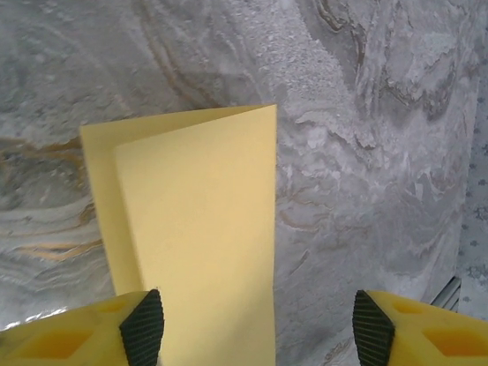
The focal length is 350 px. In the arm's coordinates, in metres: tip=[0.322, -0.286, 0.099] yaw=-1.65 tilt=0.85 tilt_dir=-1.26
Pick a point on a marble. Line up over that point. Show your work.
Marble: at (364, 53)
Going straight down, the gripper lands at: (118, 240)
Offset right in the picture ≈ 0.208 m
Offset up in the picture ≈ 0.107 m
Picture right, in the arm's axes = (cos(yaw), sin(yaw)) = (cos(-1.65), sin(-1.65)) = (-0.079, -0.997)
Picture up, in the arm's axes = (-sin(yaw), cos(yaw)) = (0.997, -0.079)
Move = offset right * picture right + offset up * picture up = 0.208 * (-0.079, -0.997) + 0.107 * (0.997, -0.079) = (0.090, -0.216) m
New position = tip + move = (0.322, -0.286) + (0.090, -0.216) = (0.412, -0.502) m
Distance to move = sqrt(0.090^2 + (-0.216)^2) = 0.234 m
Already lined up (within 0.02 m)? 0.234 >= 0.02, so no
